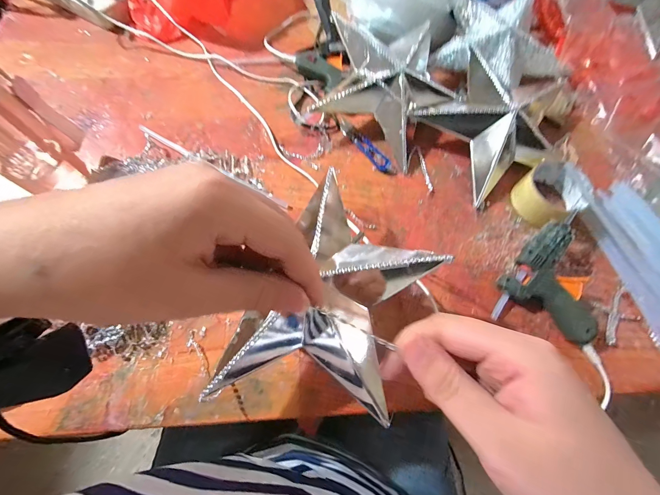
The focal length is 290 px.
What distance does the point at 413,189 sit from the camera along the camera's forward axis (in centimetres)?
42.6

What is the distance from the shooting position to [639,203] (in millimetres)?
409

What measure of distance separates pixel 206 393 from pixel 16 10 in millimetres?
822

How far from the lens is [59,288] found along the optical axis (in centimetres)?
10.1

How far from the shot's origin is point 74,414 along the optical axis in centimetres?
30.7

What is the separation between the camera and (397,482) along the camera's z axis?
0.39 m

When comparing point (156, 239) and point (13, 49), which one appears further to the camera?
point (13, 49)

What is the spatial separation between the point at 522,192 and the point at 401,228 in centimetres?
17.3

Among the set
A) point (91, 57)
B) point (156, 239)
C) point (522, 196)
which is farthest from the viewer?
point (91, 57)

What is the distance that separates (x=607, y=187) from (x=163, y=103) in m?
0.69

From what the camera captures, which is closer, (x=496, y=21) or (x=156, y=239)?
(x=156, y=239)

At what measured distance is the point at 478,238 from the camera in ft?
1.31

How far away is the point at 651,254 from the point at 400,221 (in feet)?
1.09

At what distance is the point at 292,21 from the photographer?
0.57m

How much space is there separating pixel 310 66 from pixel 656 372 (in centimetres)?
61.9

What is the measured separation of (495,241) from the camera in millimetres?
397

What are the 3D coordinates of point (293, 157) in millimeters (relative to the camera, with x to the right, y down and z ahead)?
(-56, -135, 444)

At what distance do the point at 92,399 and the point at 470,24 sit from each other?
2.417 ft

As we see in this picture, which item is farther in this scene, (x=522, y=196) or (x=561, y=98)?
(x=561, y=98)

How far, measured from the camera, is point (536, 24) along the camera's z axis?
56.7 centimetres

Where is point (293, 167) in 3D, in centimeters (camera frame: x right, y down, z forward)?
(-5.5, -12.0, 44.0)

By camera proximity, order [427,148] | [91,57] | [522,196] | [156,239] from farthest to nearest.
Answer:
[91,57]
[427,148]
[522,196]
[156,239]

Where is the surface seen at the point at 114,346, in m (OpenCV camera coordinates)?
(-0.241, 0.111, 0.330)
